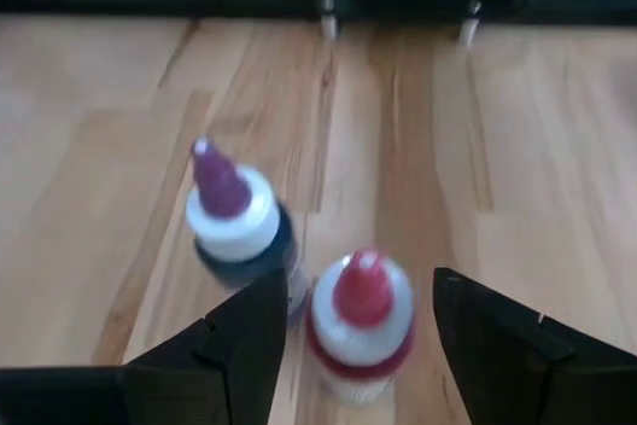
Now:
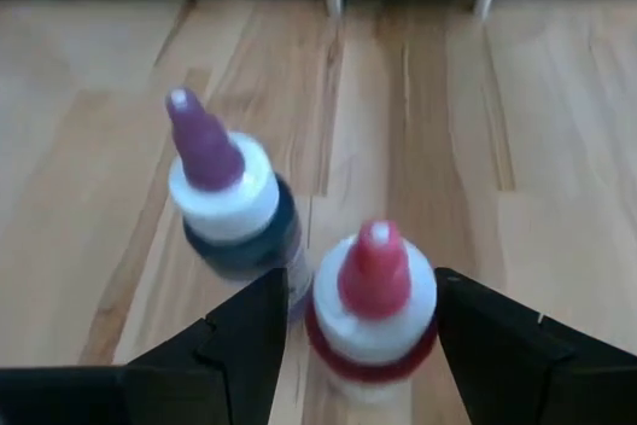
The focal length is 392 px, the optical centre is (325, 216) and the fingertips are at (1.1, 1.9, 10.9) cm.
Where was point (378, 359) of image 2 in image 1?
[366, 360]
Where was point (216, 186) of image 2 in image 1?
[227, 215]
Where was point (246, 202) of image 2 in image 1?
[252, 227]
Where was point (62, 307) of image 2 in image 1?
[74, 311]
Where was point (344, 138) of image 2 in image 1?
[337, 159]
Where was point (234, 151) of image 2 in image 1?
[243, 186]
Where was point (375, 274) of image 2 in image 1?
[364, 292]
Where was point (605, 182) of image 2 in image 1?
[574, 203]
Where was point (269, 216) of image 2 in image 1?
[271, 238]
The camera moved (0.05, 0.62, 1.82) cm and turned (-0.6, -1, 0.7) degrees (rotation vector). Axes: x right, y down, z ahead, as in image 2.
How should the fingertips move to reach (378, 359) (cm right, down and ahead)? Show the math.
Same point in image 1: (366, 360)
Lens distortion: small
Without the rotation = (366, 360) rotated by (0.6, 1, -0.7) degrees = (374, 355)
Disparity in x = 374 - 378 = -4 px, too small to triangulate
Depth ~ 9.2 cm
Right of the camera = (x - centre x) * depth / focal length = (378 - 325) * 9.2 / 392 = 1.2 cm
Down from the camera = (y - centre y) * depth / focal length = (359 - 216) * 9.2 / 392 = 3.4 cm
Offset = (right, down, depth) - fingertips = (1.2, 3.4, 9.2) - (1.1, 1.9, 10.9) = (0.1, 1.5, -1.7) cm
Would the fingertips close on that exact spot? yes
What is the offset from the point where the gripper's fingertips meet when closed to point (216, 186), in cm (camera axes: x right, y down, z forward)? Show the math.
Same point in image 1: (227, 215)
Lens distortion: small
Without the rotation = (227, 215) rotated by (0.6, 1, -0.7) degrees = (234, 212)
Disparity in y = 212 - 186 = 26 px
Pixels from centre = 212 - 216 = -4 px
Depth = (focal length * move down - pixels from centre * move ahead) / disparity = (392 * 0.62 - (-4) * 1.82) / 26 = (243.04 - (-7.28)) / 26 = 250.32 / 26 = 9.6 cm
Right of the camera = (x - centre x) * depth / focal length = (216 - 325) * 9.6 / 392 = -2.7 cm
Down from the camera = (y - centre y) * depth / focal length = (186 - 216) * 9.6 / 392 = -0.7 cm
Offset = (right, down, depth) - fingertips = (-2.7, -0.7, 9.6) - (1.1, 1.9, 10.9) = (-3.8, -2.6, -1.3) cm
Would the fingertips close on that exact spot? no
